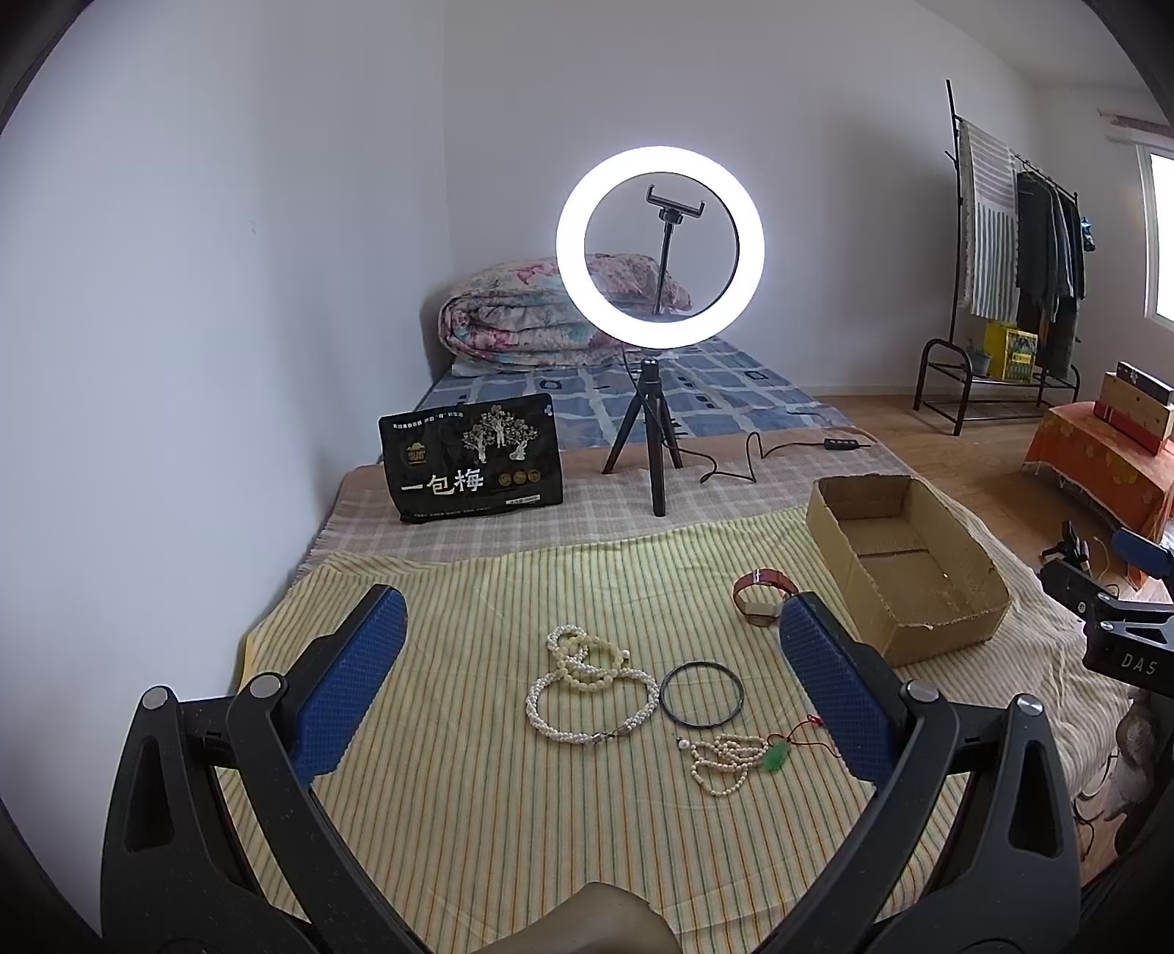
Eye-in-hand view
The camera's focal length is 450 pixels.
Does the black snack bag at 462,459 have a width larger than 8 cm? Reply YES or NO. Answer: YES
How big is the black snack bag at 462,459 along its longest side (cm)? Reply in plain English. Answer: Tip to tip, the black snack bag at 462,459 measures about 23.4 cm.
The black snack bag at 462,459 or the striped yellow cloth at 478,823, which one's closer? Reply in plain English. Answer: Comparing how far the striped yellow cloth at 478,823 and the black snack bag at 462,459 are from the camera, the nearer is the striped yellow cloth.
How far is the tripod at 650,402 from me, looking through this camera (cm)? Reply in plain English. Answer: The z-distance from the camera to the tripod at 650,402 is 59.6 cm.
